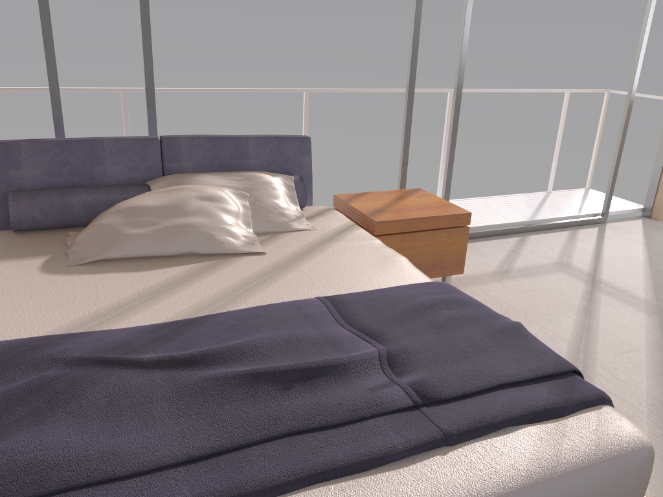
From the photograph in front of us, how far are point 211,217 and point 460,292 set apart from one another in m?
1.14

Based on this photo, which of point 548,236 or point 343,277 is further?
point 548,236

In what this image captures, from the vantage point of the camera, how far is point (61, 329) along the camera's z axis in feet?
6.08

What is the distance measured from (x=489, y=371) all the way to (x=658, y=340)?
198 cm

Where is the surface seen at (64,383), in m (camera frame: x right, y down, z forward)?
(-0.71, 0.36, 1.52)

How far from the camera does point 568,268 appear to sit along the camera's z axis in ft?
13.4

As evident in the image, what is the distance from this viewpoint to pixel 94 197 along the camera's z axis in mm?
2719

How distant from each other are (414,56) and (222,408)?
303 centimetres

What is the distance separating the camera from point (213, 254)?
98.4 inches

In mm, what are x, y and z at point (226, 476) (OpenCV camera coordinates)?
(-231, 501, 1261)

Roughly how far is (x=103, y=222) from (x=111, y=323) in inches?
27.8

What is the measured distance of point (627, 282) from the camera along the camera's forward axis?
12.8 feet

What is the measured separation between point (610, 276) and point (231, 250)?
2808 millimetres

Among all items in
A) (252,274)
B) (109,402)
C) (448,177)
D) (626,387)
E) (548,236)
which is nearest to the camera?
(109,402)

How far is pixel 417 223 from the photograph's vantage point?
3183 mm

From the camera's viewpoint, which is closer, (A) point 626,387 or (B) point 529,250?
(A) point 626,387

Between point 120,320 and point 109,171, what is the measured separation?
47.9 inches

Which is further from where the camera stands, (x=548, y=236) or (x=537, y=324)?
(x=548, y=236)

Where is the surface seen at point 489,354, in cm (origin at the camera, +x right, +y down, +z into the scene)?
(48, 33, 176)

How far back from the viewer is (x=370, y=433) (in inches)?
55.8

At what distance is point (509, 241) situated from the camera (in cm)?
459

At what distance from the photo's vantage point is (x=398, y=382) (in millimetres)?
1587

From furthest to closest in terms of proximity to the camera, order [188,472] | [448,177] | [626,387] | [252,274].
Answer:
[448,177], [626,387], [252,274], [188,472]
